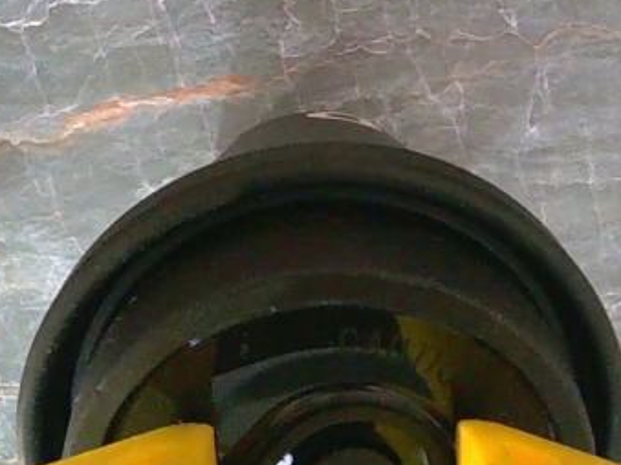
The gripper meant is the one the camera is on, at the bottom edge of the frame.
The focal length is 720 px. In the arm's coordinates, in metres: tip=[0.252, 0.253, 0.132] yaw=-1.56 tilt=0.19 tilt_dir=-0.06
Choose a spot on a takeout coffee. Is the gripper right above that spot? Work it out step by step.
Takeout coffee: pixel (328, 248)
Going straight down, the gripper lands at: (338, 455)
Gap right in the picture ≈ -0.001 m
Gap up in the picture ≈ 0.027 m
Picture right, in the arm's axes = (cos(yaw), sin(yaw)) = (cos(-1.56), sin(-1.56)) = (0.011, -1.000)
Picture up, in the arm's axes = (-sin(yaw), cos(yaw)) = (1.000, 0.011)
Move = gap right * picture right + gap up * picture up = -0.001 * (0.011, -1.000) + 0.027 * (1.000, 0.011) = (0.027, 0.001) m
Target = tip + move = (0.252, 0.253) + (0.027, 0.001) = (0.279, 0.254) m
Distance to move = sqrt(0.027^2 + 0.001^2) = 0.027 m
Lined up (within 0.02 m)? 0.027 >= 0.02, so no
